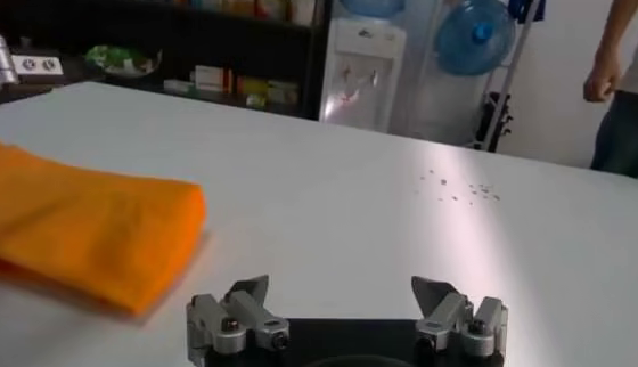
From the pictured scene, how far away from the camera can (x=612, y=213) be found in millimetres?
486

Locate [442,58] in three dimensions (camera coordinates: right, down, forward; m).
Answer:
(0.487, -0.489, 1.472)

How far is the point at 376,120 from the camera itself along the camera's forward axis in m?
1.618

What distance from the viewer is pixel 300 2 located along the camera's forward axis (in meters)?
1.559

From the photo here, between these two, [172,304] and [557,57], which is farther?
[557,57]

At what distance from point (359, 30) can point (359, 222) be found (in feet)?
3.985

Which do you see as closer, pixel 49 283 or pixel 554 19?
pixel 49 283

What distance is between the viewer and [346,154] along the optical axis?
54.9cm

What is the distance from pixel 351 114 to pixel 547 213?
1.221m

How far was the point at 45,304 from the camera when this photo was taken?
0.259 m

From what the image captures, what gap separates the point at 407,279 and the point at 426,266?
31mm

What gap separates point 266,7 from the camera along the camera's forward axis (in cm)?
172.0

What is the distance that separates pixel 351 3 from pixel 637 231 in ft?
4.402

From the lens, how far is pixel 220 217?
0.376 metres

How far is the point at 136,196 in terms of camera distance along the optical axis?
13.01 inches

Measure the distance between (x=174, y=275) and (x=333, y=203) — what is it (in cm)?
19.1

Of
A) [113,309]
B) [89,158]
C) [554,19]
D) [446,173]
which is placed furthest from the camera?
[554,19]

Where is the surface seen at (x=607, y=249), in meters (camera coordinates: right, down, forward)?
(0.324, 0.073, 0.408)

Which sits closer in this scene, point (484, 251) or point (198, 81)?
point (484, 251)

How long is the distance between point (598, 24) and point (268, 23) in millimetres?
1435

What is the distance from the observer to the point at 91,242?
0.937 ft

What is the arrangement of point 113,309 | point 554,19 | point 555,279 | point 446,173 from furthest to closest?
point 554,19 → point 446,173 → point 555,279 → point 113,309

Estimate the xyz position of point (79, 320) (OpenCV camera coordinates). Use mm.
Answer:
(-163, 93, 251)
